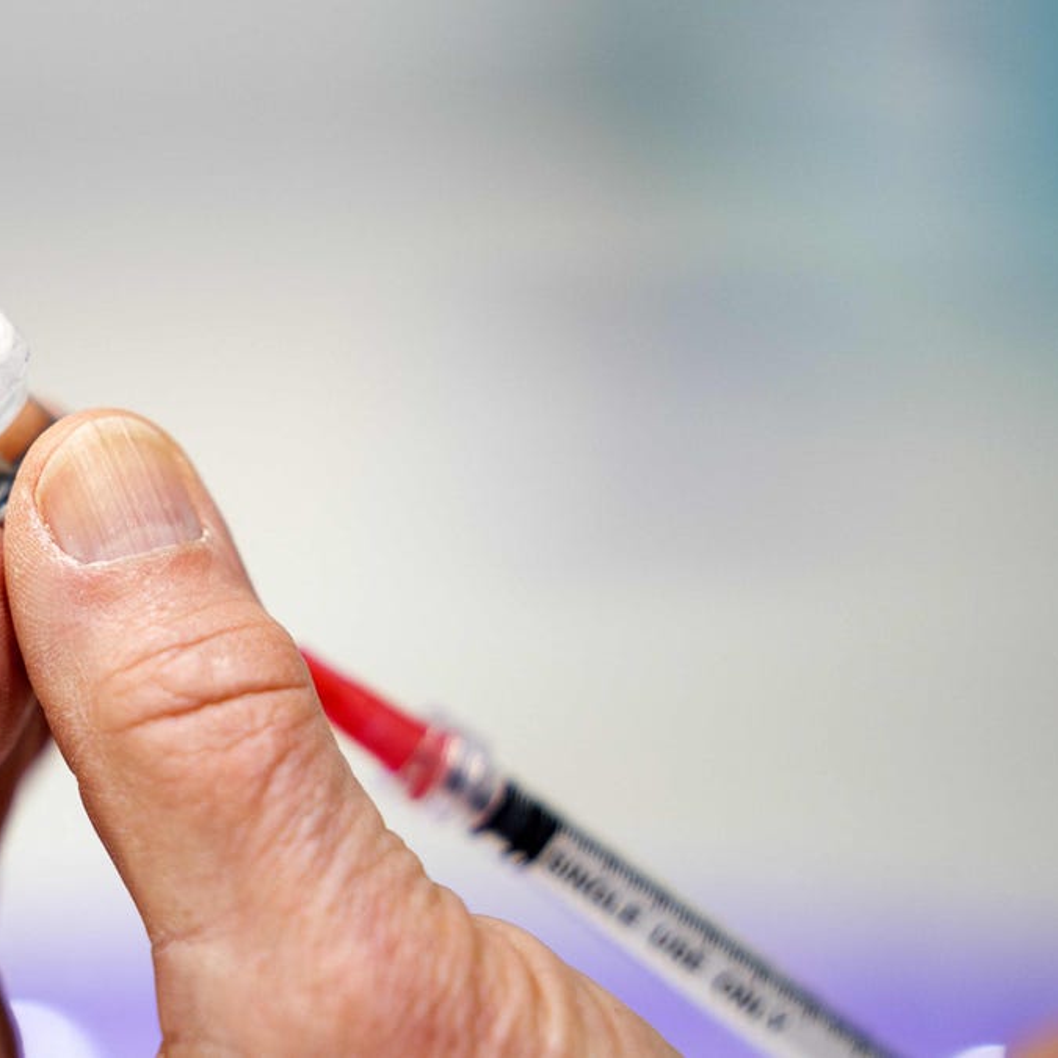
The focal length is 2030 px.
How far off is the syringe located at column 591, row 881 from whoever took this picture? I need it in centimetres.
20.5 cm
